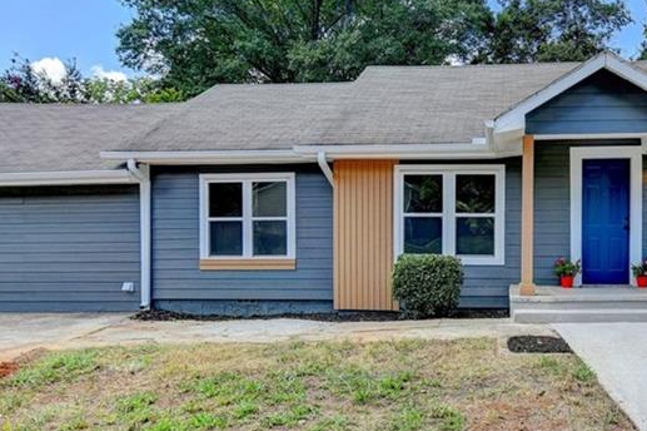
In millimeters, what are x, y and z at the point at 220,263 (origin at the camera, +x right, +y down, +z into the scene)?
(-1578, 810, 9691)

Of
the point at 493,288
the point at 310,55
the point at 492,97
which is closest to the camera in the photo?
the point at 493,288

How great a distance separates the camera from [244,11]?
2176cm

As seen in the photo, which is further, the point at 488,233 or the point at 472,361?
the point at 488,233

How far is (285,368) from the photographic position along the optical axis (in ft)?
17.0

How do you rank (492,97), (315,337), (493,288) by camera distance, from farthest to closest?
(492,97) > (493,288) > (315,337)

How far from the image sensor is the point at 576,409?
358 cm

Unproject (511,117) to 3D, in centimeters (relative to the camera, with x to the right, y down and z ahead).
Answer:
(249, -130, 705)

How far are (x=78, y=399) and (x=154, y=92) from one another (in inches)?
754

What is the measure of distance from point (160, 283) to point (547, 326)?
6.36m

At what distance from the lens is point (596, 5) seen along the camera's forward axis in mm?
21207

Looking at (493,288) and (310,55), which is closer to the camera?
(493,288)

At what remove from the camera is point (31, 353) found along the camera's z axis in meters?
6.52

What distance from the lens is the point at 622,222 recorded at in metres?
7.92

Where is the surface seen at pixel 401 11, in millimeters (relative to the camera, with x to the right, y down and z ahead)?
(2868, -7182, 19861)

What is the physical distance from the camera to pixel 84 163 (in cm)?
1044

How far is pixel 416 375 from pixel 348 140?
15.7 feet

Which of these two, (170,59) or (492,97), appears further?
(170,59)

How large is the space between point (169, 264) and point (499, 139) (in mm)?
5802

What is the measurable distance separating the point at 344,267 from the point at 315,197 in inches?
49.4

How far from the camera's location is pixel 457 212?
8.66 m

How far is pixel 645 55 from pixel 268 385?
24064 millimetres

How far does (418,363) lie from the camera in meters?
5.08
